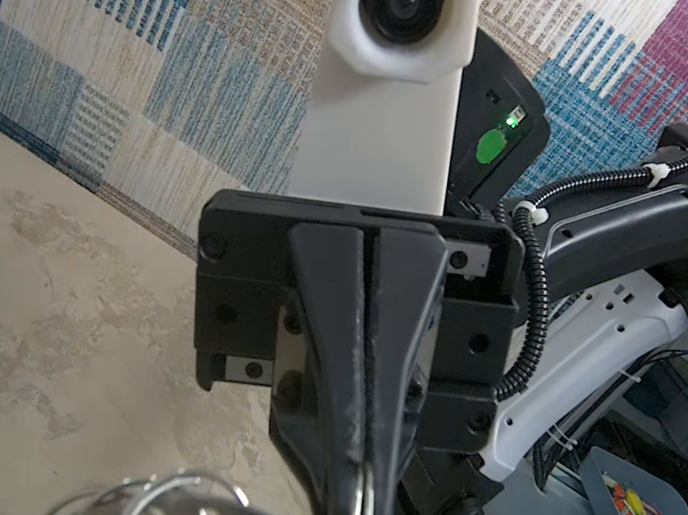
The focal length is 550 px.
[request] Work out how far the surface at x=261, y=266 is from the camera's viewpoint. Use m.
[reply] 0.163 m
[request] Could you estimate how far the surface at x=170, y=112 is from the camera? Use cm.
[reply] 73.7 cm
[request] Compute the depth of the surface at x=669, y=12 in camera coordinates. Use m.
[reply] 0.621 m
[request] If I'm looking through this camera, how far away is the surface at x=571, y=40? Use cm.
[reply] 64.3 cm
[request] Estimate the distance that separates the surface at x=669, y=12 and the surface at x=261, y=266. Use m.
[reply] 0.658 m
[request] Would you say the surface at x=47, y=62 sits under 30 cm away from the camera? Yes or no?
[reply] No
